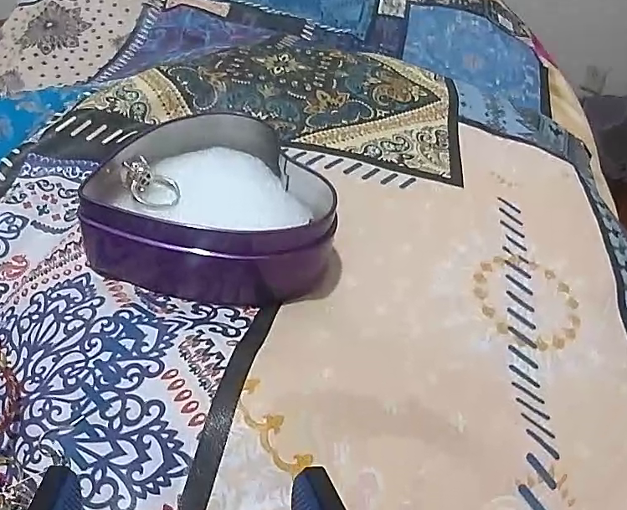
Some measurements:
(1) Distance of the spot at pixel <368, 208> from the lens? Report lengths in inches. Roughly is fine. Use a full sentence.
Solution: The z-distance from the camera to the spot at pixel <368, 208> is 10 inches.
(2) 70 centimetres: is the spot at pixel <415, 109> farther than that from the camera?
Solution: No
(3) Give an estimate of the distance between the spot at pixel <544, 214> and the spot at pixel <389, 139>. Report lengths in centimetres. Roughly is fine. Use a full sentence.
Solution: The real-world distance between the spot at pixel <544, 214> and the spot at pixel <389, 139> is approximately 10 centimetres.
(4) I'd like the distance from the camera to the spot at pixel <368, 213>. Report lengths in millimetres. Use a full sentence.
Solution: In this image, the depth of the spot at pixel <368, 213> is roughly 252 millimetres.
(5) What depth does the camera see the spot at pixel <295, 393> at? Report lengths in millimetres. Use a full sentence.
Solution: The spot at pixel <295, 393> has a depth from the camera of 154 millimetres.
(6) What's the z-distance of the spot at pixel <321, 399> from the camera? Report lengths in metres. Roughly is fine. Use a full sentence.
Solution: The range from the camera to the spot at pixel <321, 399> is 0.15 metres.
